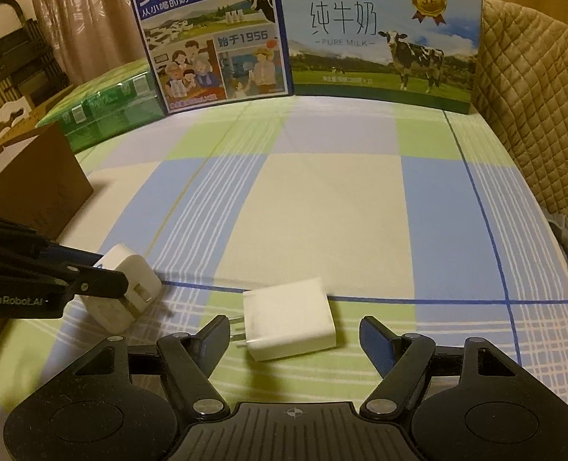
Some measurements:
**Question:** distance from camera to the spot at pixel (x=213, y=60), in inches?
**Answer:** Somewhere near 16 in.

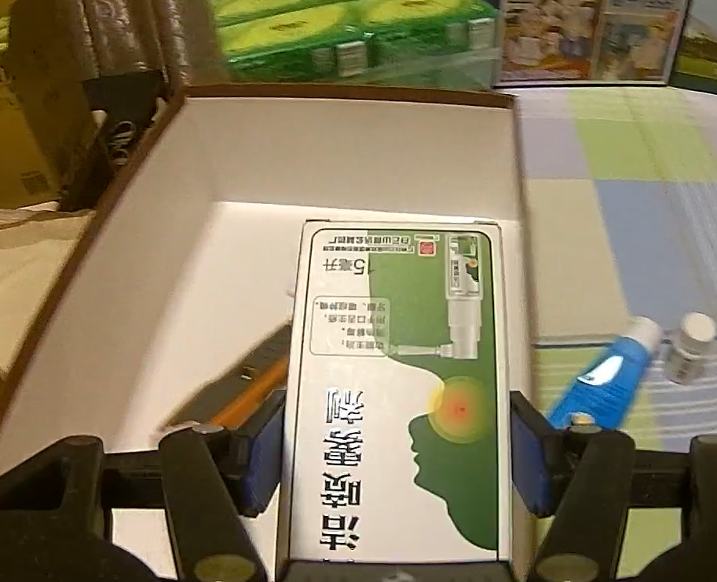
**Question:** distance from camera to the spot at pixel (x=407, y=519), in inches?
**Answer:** Somewhere near 5 in.

